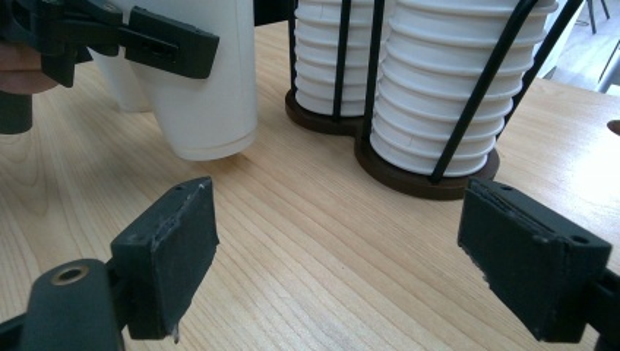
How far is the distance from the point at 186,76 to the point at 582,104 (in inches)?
15.43

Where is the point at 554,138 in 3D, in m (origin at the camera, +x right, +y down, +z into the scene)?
(0.219, -0.033, 0.281)

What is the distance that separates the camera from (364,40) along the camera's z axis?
240 mm

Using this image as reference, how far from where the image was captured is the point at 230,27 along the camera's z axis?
6.54 inches

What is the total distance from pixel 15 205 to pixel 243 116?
0.164 m

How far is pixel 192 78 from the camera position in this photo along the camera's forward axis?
0.526ft

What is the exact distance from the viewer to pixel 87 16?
13.2cm

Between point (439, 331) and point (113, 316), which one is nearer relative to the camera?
point (113, 316)

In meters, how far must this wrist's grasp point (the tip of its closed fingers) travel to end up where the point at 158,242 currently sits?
0.063

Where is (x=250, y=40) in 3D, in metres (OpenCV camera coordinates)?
(-0.034, -0.078, 0.184)

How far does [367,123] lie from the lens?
0.801 ft

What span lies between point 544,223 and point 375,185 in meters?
0.160

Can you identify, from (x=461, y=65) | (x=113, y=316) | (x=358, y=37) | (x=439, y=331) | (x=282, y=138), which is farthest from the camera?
(x=282, y=138)

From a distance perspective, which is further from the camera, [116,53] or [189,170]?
[189,170]

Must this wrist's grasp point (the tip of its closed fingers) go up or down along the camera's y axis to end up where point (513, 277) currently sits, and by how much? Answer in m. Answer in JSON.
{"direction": "down", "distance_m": 0.017}

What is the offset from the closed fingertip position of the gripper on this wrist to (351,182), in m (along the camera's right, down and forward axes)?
(0.022, -0.001, 0.118)

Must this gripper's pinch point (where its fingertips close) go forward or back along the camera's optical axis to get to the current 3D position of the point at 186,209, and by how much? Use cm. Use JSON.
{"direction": "back", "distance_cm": 3.5}

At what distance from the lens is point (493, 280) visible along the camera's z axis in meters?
0.080

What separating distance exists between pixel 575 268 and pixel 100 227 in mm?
225

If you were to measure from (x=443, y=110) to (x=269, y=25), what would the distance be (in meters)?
0.482

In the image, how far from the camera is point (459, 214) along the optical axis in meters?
0.205

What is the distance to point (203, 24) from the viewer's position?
158 millimetres

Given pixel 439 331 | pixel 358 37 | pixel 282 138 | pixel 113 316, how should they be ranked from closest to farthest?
pixel 113 316 < pixel 439 331 < pixel 358 37 < pixel 282 138

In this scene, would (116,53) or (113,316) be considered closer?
(113,316)

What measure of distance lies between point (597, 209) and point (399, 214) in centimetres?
13.3

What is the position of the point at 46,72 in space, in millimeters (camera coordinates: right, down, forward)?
(-130, -51, 156)

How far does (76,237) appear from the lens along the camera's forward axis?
0.619 ft
